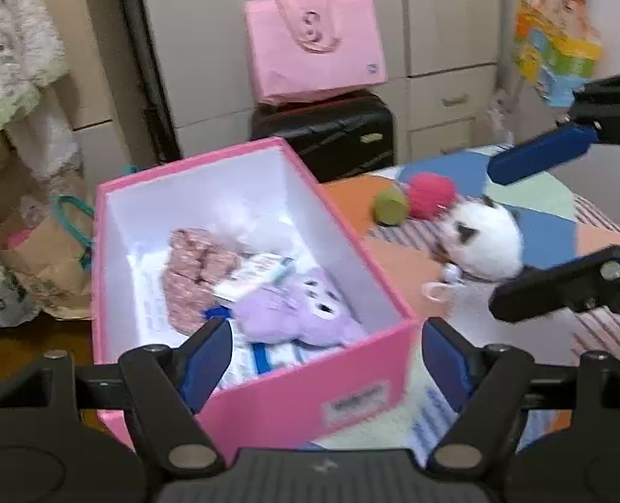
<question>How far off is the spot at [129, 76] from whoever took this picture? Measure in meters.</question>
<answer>1.241 m</answer>
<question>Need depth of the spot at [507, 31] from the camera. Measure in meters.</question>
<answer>1.208 m</answer>
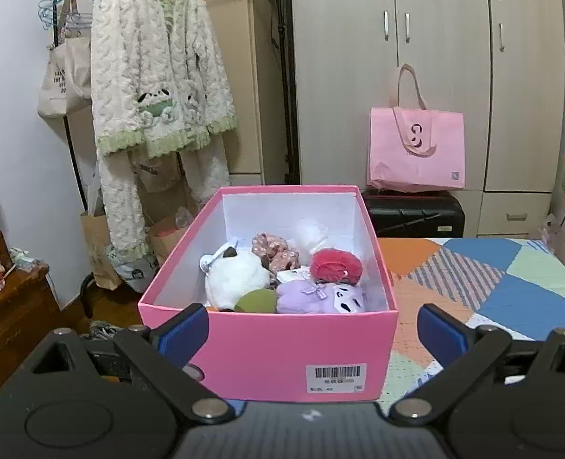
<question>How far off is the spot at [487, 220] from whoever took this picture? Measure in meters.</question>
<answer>1.199 m</answer>
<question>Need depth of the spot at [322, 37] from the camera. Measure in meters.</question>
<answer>1.022 m</answer>
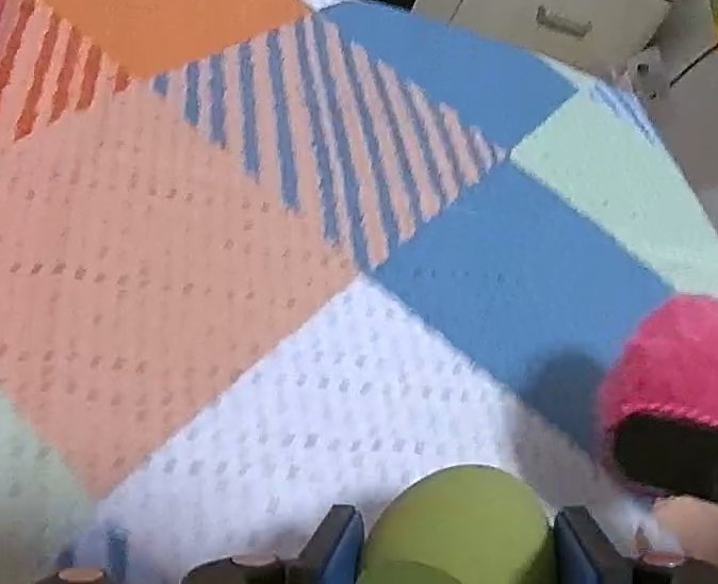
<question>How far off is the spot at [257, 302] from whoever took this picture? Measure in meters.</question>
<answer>0.243 m</answer>
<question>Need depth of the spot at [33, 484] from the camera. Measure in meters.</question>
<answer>0.178 m</answer>
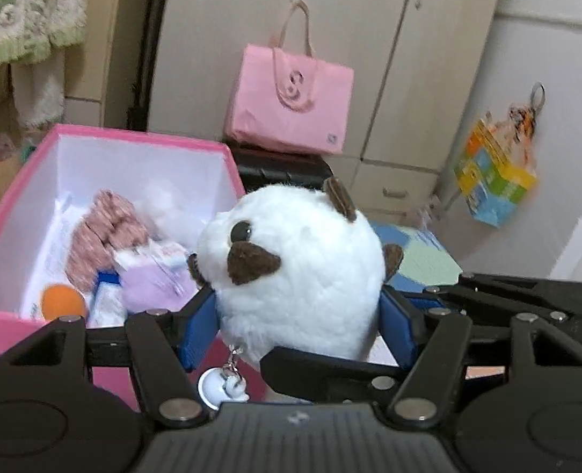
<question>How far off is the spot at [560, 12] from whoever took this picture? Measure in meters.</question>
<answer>0.830 m</answer>
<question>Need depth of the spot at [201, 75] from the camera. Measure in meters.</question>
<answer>1.054 m</answer>
